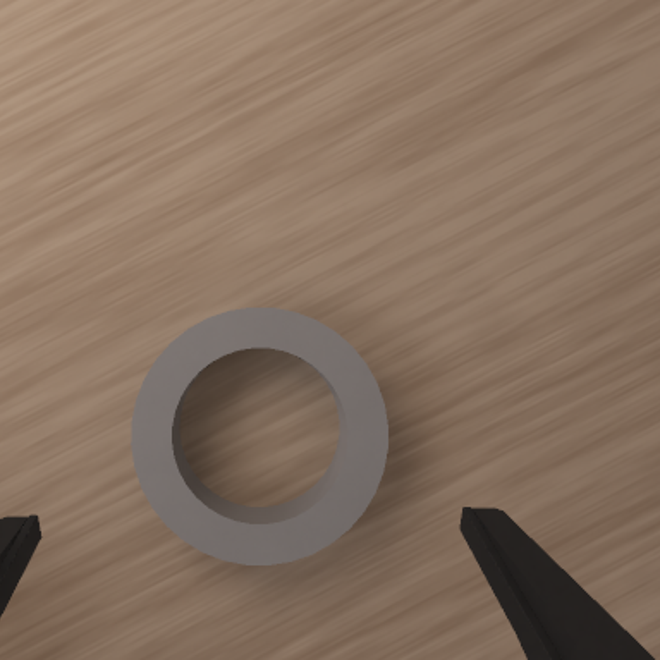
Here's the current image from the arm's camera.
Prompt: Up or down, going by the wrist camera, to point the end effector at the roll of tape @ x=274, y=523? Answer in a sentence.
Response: To point right at the roll of tape @ x=274, y=523, the image-frame shift for the gripper is down.

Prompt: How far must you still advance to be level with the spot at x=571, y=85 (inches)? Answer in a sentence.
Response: Projected onto the approach axis, the distance from the fingertips to the spot at x=571, y=85 comes to 7.8 inches.

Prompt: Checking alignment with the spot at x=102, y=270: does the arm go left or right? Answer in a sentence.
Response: The spot at x=102, y=270 is positioned to the gripper's left.

